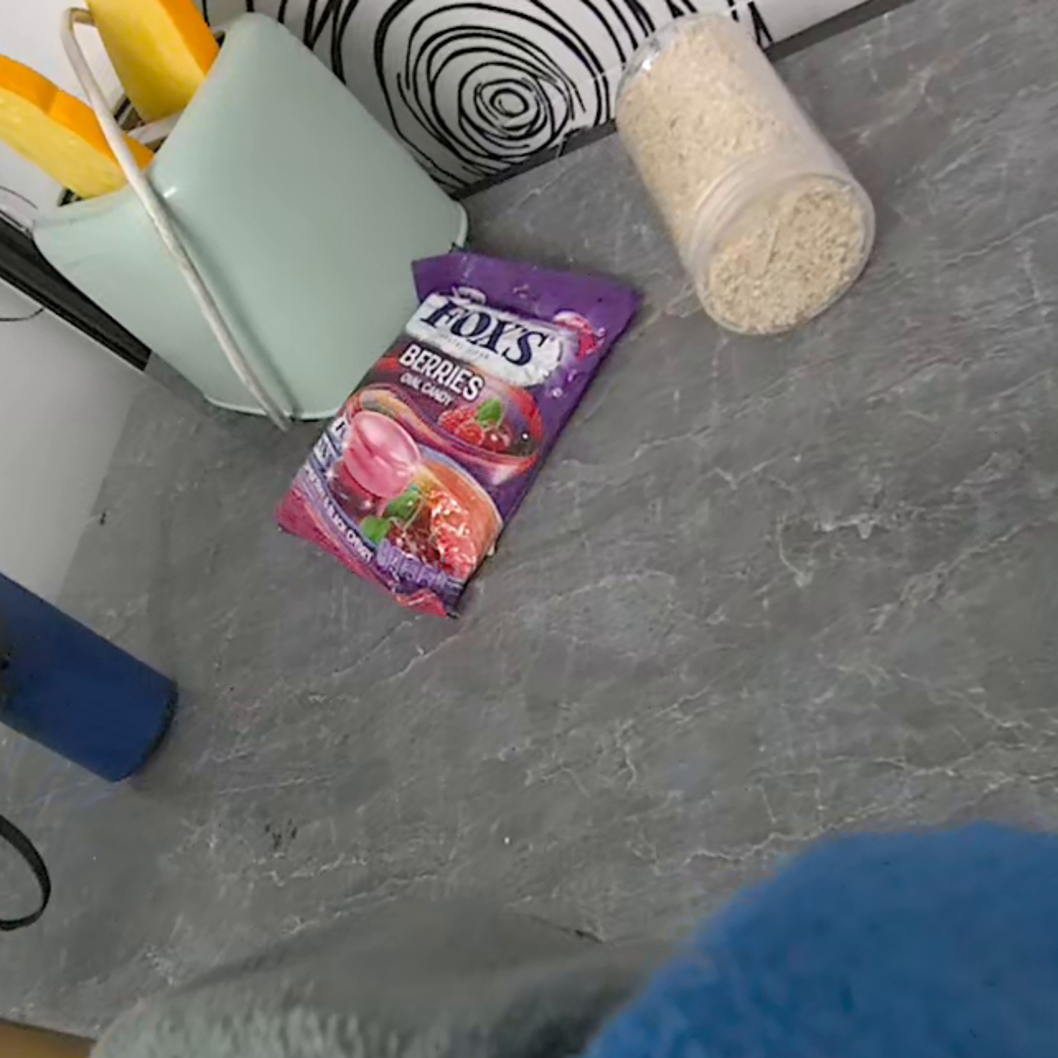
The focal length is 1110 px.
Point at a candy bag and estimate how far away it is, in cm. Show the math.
Location: (432, 449)
Opposite edges: (354, 571), (537, 268)
Apparent size = sqrt((537 - 354)^2 + (571 - 268)^2) = 354 px
True size: about 16.0 cm
Depth = focal length * true size / apparent size = 1110 * 16.0 / 354 = 50.2 cm
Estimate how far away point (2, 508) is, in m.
0.870
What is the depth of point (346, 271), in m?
0.543
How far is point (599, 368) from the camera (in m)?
0.489
